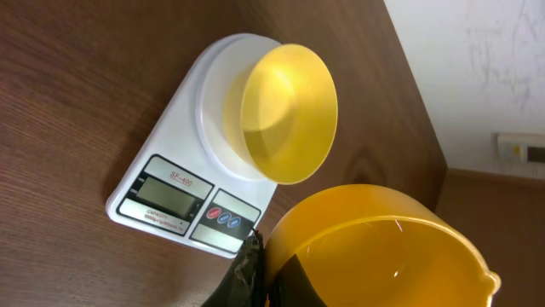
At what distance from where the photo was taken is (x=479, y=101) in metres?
0.591

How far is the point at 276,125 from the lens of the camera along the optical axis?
0.286 metres

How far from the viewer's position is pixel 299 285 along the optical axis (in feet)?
0.204

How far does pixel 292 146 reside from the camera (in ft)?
0.967

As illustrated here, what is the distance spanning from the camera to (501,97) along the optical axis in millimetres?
560

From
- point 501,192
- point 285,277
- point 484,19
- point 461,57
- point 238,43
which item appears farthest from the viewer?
point 501,192

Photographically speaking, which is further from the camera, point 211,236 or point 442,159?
point 442,159

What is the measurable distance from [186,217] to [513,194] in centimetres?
92.7

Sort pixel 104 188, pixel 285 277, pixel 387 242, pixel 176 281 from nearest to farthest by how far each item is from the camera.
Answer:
pixel 285 277 < pixel 387 242 < pixel 104 188 < pixel 176 281

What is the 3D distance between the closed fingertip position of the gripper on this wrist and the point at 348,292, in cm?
3.3

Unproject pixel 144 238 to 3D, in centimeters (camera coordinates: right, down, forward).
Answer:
(-11.6, 7.6, 24.8)

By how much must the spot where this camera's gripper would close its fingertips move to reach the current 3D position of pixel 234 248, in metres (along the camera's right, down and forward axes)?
(-0.041, 0.069, 0.206)

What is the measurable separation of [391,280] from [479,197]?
3.045 feet

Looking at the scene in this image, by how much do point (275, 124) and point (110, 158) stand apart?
152mm

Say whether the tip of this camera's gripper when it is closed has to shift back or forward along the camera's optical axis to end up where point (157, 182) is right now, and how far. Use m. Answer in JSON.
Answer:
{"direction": "forward", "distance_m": 0.134}

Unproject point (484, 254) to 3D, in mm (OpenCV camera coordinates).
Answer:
(586, 277, 755)

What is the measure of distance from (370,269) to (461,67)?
1.939ft

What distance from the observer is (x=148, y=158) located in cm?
22.1

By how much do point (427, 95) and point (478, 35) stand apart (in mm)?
193

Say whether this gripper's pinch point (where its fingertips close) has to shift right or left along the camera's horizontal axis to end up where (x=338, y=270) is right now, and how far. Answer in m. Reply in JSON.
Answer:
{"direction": "right", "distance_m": 0.025}

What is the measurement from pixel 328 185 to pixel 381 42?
0.280m

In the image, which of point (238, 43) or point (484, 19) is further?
point (484, 19)

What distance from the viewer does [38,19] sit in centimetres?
18.2

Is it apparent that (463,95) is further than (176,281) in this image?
Yes

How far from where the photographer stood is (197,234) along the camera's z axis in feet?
0.878

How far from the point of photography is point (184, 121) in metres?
0.236

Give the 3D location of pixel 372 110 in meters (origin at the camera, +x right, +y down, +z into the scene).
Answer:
(0.183, -0.080, 0.506)
